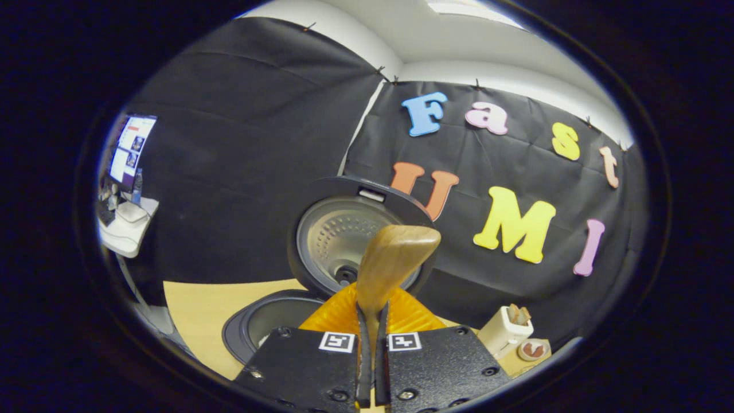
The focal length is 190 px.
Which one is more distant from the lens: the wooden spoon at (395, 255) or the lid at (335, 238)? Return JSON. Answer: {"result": "lid"}
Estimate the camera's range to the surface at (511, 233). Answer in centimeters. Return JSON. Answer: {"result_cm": 61.3}
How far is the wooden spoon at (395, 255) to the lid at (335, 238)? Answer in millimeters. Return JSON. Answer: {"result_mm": 186}
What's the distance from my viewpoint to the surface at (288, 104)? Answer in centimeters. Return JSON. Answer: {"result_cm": 79.3}
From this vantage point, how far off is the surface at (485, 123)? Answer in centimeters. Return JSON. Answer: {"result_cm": 73.3}
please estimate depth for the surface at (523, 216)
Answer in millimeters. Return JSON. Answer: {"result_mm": 602}
